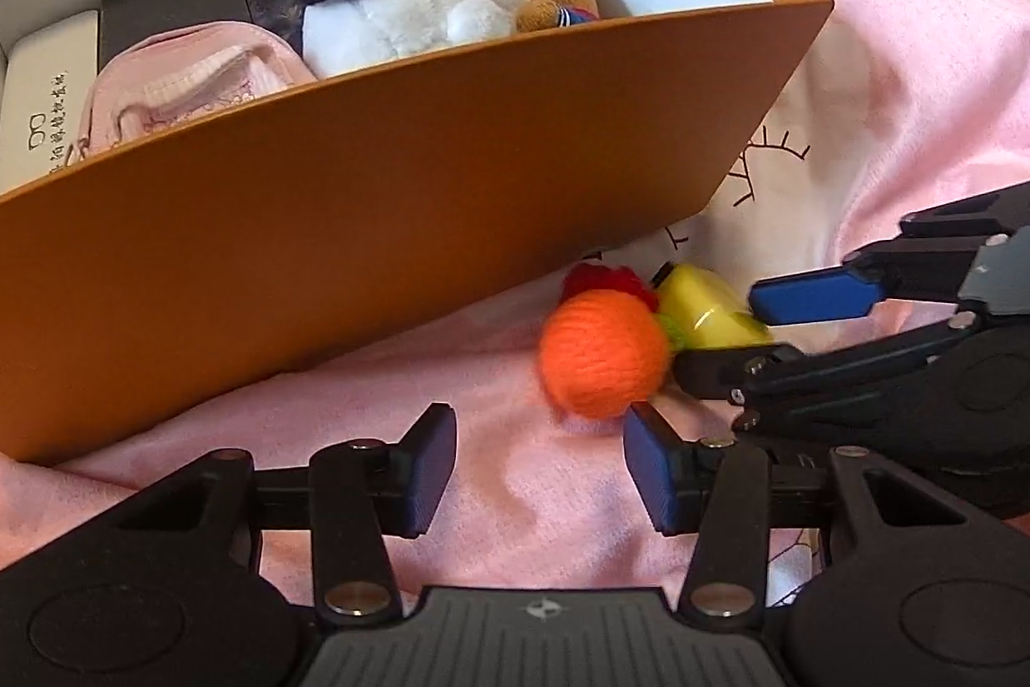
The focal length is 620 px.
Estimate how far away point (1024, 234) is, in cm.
13.6
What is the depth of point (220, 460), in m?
0.09
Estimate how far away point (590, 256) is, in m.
0.25
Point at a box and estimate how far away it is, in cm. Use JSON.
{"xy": [223, 251], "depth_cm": 12.8}
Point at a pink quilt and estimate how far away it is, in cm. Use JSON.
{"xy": [953, 75], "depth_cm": 23.2}
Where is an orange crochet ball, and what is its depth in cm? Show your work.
Pixel: (602, 345)
Endpoints: (546, 387), (655, 320)
Size in the image = √((655 − 546)² + (387 − 320)²) = 128 px
Actual size ≈ 4.2 cm
Distance = focal length × actual size ÷ size in the image = 620 × 4.2 ÷ 128 = 20.3 cm
